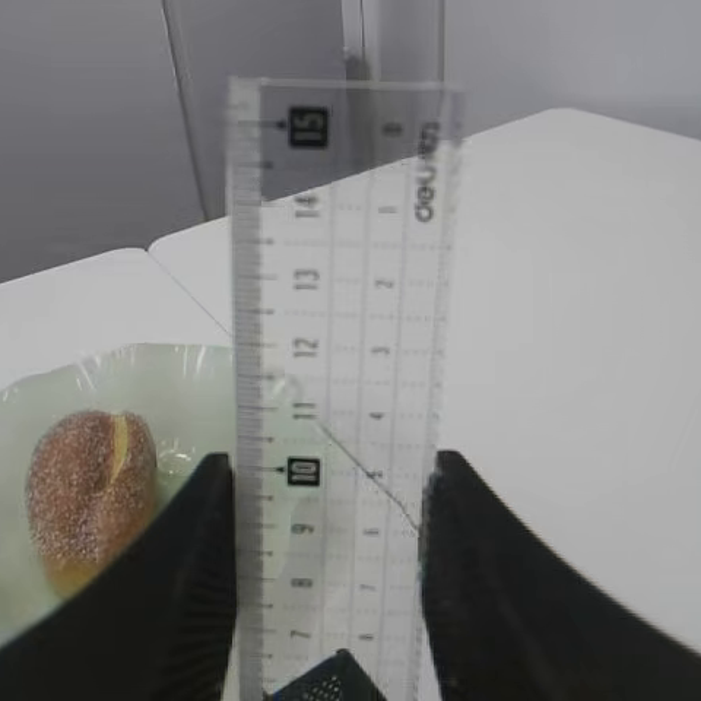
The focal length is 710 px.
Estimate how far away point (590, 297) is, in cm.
57.5
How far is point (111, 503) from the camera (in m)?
0.35
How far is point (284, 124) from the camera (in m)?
0.10
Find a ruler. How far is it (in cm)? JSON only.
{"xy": [342, 168], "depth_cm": 9.9}
